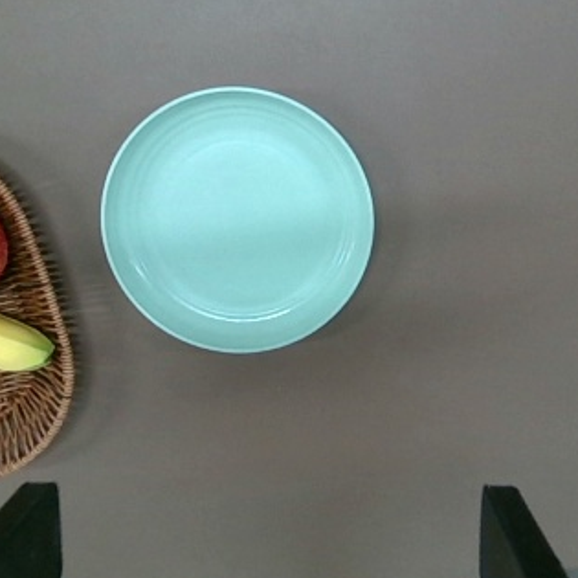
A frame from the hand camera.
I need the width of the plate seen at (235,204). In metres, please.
0.198
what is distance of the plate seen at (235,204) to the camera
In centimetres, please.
53.6
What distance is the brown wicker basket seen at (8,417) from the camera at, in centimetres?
56.2
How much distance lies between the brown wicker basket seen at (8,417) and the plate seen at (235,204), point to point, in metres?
0.251
